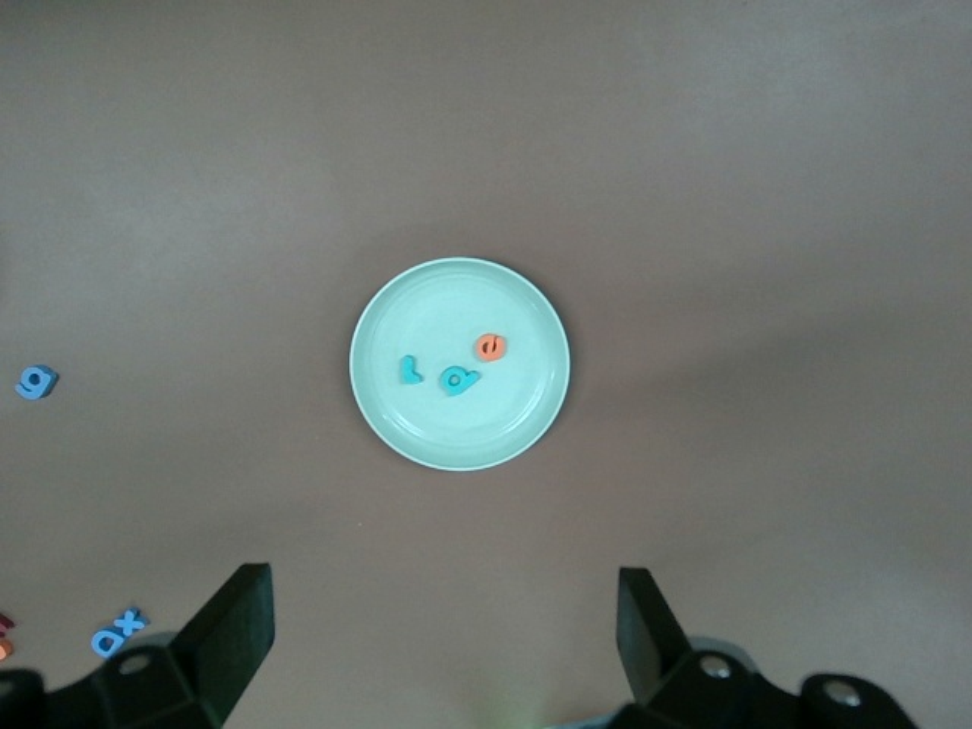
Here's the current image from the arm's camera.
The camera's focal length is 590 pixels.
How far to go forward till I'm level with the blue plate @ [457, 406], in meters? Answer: 0.400 m.
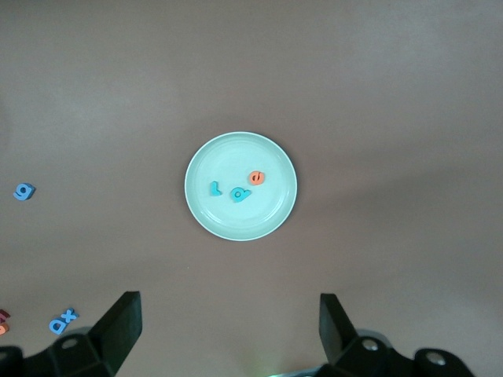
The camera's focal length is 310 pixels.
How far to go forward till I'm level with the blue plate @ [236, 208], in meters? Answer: 0.407 m.
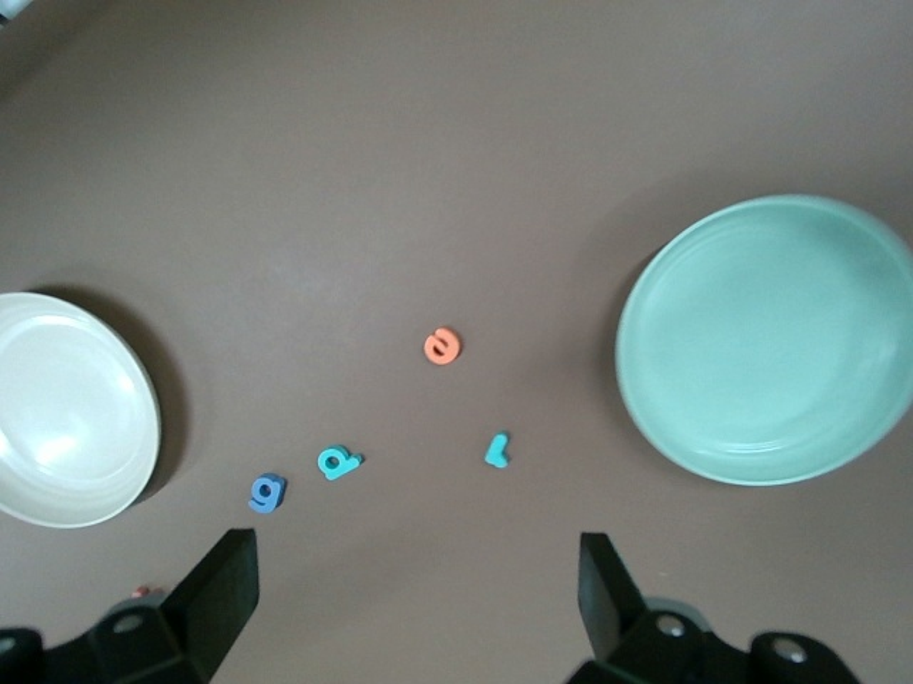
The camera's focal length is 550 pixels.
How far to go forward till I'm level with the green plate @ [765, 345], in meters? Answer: 0.229 m.
